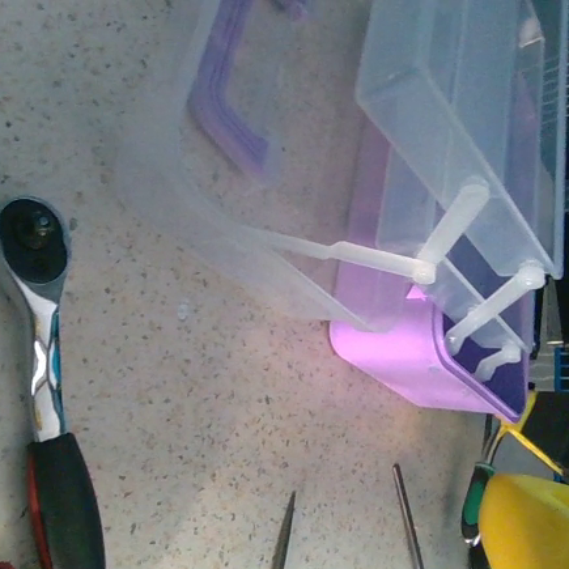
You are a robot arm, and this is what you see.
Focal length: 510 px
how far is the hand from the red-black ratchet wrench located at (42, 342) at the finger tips 10.4 cm
